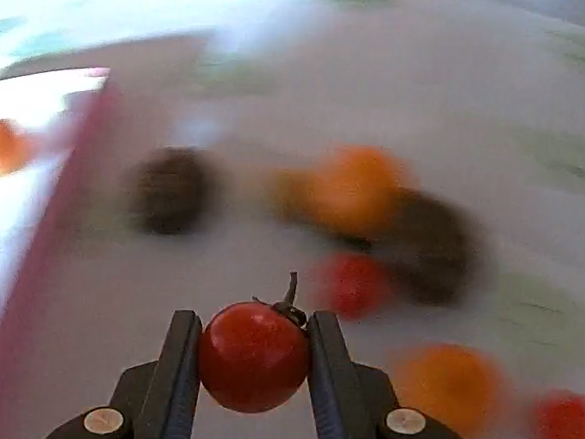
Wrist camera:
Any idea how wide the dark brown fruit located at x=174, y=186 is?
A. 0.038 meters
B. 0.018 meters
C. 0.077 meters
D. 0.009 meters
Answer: A
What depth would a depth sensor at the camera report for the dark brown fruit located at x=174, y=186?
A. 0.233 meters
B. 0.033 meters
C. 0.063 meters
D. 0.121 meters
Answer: A
